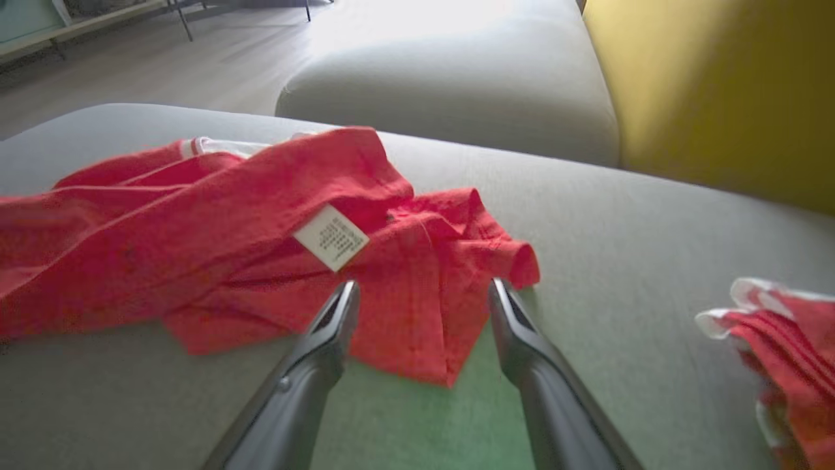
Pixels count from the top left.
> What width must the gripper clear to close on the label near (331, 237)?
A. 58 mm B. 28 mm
B
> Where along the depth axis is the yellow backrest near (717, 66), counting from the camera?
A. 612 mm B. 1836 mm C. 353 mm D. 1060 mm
C
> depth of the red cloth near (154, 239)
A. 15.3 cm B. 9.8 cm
A
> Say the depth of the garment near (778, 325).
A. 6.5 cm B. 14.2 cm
B
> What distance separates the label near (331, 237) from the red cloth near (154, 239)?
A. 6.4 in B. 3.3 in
B
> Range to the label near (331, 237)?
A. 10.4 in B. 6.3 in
B
